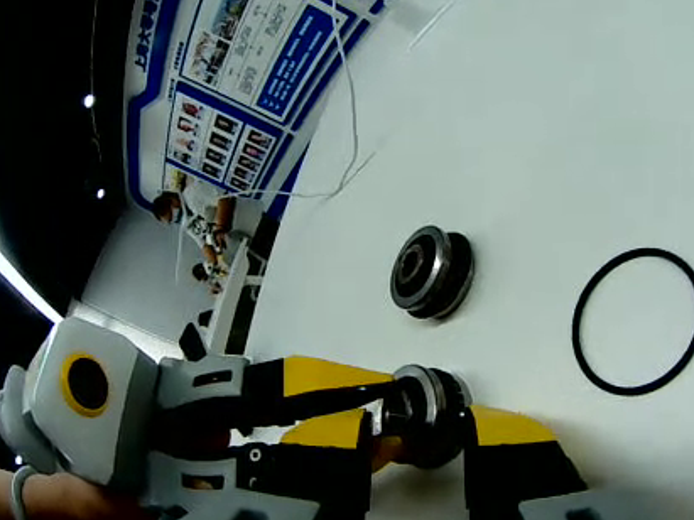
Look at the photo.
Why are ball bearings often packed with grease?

Grease reduces friction and wear between the moving parts and helps keep out dirt and moisture.

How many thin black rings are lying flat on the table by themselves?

There is one thin black ring lying on the table.

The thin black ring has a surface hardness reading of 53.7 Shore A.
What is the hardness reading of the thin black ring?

The thin black ring has a hardness reading of 53.7 Shore A.

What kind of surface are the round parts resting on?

A plain white tabletop.

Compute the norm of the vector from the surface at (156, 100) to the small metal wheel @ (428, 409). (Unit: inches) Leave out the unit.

136.0

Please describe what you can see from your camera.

A grey, black and yellow gripper is at a round metal and black part on a white surface, with a similar part and a thin black ring lying nearby. In the background, people are near a table, and a wall behind them is covered with blue and white display panels.

